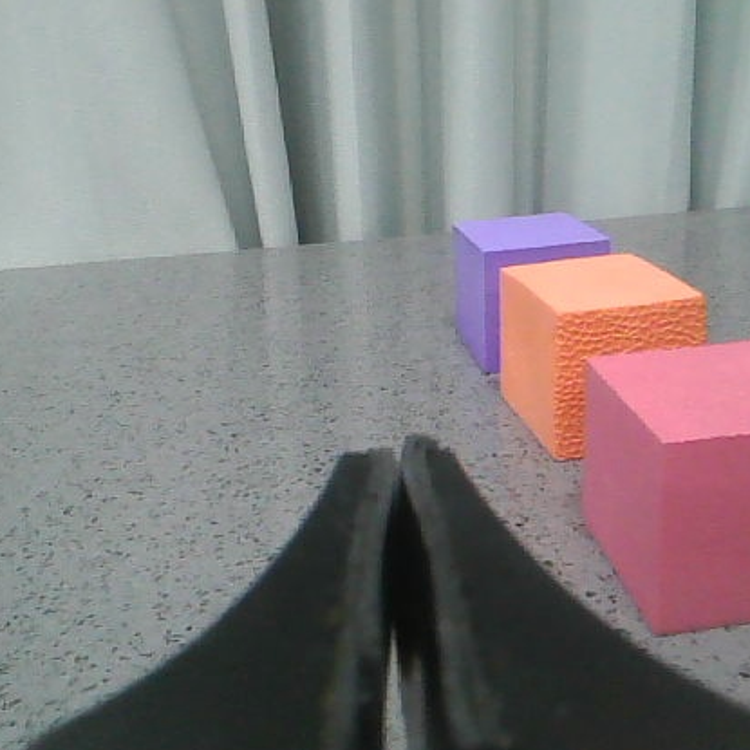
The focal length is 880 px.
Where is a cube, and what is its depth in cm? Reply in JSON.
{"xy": [727, 487], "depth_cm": 23.1}
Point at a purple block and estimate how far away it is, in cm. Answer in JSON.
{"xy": [487, 244], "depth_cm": 41.1}
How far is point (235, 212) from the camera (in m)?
0.67
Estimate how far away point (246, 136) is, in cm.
63.7
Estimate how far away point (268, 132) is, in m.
0.63
